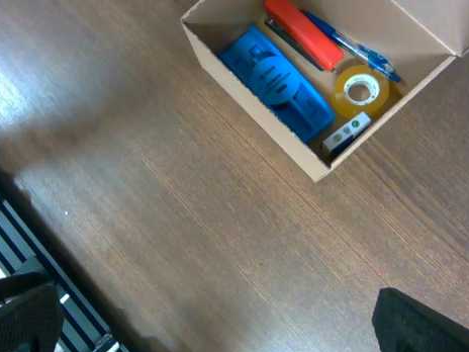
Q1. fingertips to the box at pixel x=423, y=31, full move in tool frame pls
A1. right: 16.5cm; up: 7.2cm; forward: 22.2cm

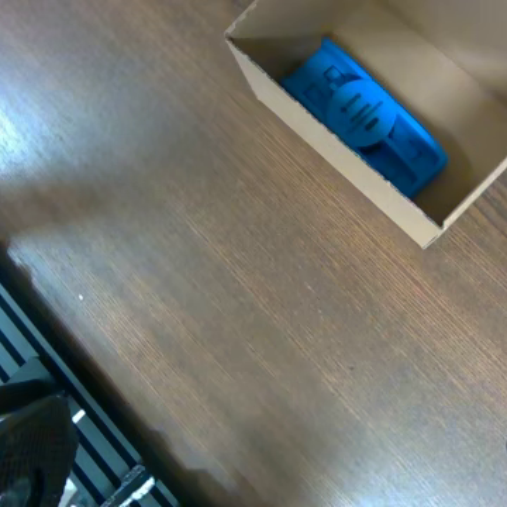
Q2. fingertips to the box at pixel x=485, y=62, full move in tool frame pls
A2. right: 14.3cm; up: 5.9cm; forward: 30.5cm

